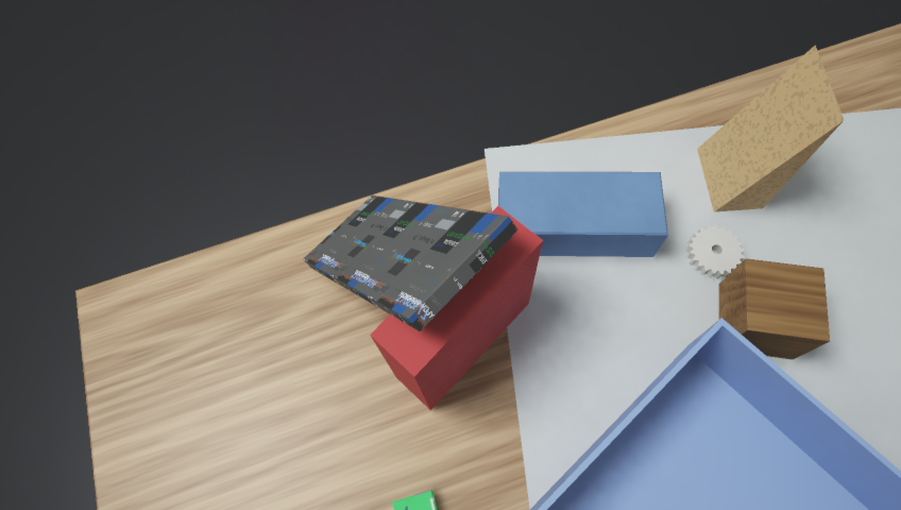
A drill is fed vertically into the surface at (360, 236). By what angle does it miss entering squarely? about 46°
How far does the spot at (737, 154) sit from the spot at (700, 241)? about 2.5 in
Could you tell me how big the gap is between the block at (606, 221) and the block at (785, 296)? about 1.8 in
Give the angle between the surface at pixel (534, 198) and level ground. about 0°
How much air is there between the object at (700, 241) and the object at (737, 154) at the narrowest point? about 0.6 in
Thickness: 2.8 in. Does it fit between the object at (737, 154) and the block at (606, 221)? no
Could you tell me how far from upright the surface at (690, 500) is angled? about 90°
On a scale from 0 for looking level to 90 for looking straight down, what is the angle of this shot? about 67°
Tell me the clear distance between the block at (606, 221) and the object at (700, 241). about 0.9 in
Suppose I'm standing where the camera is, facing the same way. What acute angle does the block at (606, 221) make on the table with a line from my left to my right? about 2°
